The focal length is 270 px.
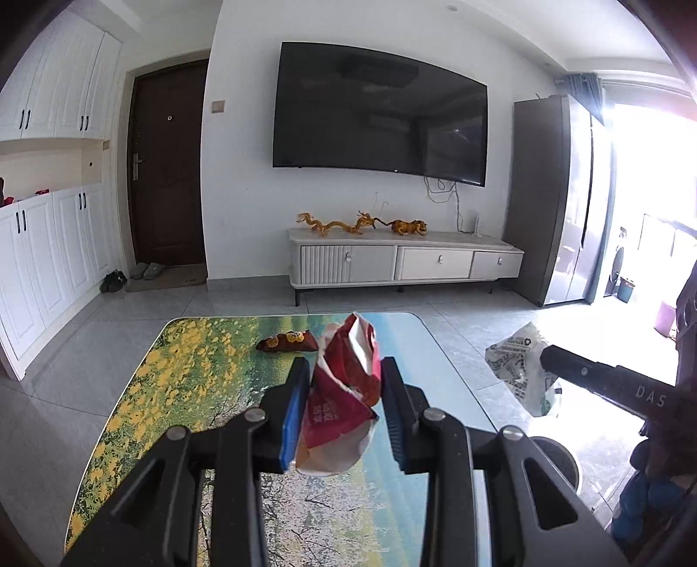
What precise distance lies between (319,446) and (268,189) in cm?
169.5

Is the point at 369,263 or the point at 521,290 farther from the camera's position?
the point at 521,290

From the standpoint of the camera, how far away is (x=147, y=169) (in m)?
1.760

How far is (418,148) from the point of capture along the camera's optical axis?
63.14 inches

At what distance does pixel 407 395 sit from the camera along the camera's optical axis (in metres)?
0.086

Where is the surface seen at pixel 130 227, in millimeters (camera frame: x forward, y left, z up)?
(1898, 2050, 635)

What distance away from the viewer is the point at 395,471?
0.869 feet

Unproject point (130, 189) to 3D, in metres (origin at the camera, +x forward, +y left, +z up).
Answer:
(1.767, 2.017, 0.984)

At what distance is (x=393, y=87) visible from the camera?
1374mm

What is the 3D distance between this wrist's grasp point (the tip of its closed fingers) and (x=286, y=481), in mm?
225

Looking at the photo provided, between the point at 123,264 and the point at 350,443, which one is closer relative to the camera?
the point at 350,443

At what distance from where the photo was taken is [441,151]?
5.388ft

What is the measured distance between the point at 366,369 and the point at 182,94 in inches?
107.22

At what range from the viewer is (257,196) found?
1562 millimetres

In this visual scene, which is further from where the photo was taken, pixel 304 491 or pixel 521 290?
pixel 521 290

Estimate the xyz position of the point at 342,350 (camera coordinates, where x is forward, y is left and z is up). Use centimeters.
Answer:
(11.0, 0.1, -2.4)

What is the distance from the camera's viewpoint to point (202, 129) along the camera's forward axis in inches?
51.78

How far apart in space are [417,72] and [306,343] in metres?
1.938

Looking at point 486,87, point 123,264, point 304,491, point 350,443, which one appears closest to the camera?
point 350,443

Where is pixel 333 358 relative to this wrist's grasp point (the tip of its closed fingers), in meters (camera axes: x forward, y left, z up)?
(-0.021, 0.004, 0.008)

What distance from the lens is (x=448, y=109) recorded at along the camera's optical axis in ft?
4.923

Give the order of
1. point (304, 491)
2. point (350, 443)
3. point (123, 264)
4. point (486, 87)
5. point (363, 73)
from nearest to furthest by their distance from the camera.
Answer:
point (350, 443) < point (304, 491) < point (363, 73) < point (486, 87) < point (123, 264)

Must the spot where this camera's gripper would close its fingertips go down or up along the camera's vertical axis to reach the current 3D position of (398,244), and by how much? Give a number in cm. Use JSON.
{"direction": "up", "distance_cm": 33.8}

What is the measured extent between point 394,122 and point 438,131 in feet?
1.136

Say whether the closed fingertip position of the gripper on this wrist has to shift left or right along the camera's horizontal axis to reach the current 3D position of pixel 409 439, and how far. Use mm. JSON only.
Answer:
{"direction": "right", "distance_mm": 19}

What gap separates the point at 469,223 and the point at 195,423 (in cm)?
224.4

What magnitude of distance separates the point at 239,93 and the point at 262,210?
2.731ft
